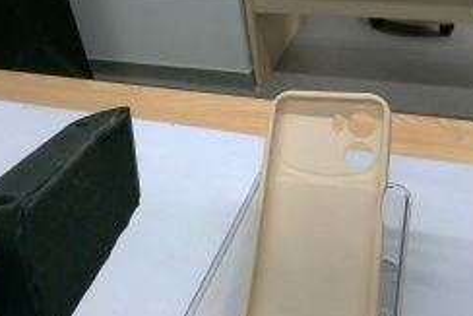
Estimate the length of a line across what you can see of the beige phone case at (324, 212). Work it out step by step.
True size ~ 7.5 cm
Edge pixels: (260, 208), (379, 216)
Size in the image = sqrt((379 - 260)**2 + (216 - 208)**2) = 119 px
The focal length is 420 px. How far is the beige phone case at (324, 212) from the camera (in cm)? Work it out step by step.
Distance from the camera = focal length * true size / size in the image = 420 * 7.5 / 119 = 26.5 cm
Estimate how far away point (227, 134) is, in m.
0.440
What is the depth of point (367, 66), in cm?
182.5
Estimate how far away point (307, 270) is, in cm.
25.3
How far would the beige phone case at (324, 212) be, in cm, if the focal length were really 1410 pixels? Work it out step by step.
Distance from the camera = focal length * true size / size in the image = 1410 * 7.5 / 119 = 88.9 cm
